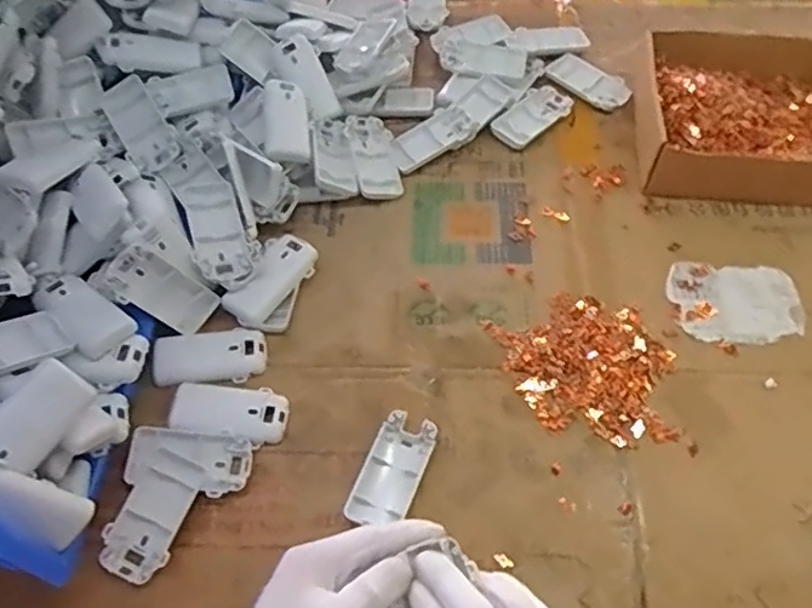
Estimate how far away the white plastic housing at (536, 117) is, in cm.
75.1
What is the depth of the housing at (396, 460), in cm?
55.3
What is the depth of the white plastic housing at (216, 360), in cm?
60.8
